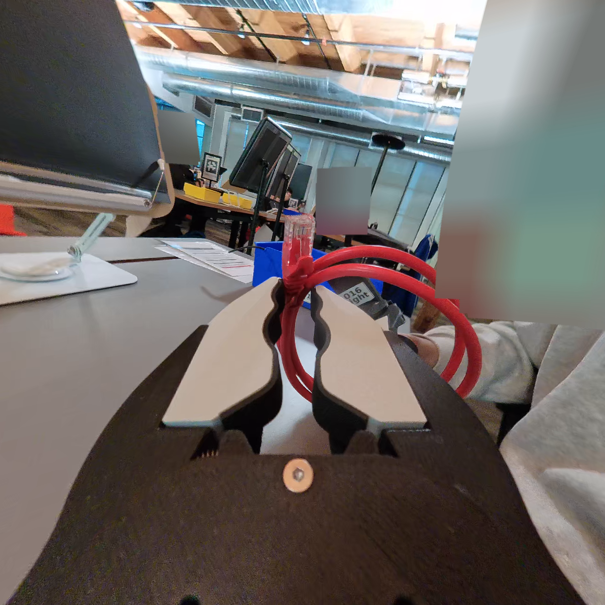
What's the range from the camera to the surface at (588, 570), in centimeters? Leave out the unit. 17
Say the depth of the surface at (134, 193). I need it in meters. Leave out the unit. 0.39
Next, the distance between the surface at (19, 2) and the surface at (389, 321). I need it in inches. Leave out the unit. 21
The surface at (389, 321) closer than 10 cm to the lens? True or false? False
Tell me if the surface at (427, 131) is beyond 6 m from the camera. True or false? False
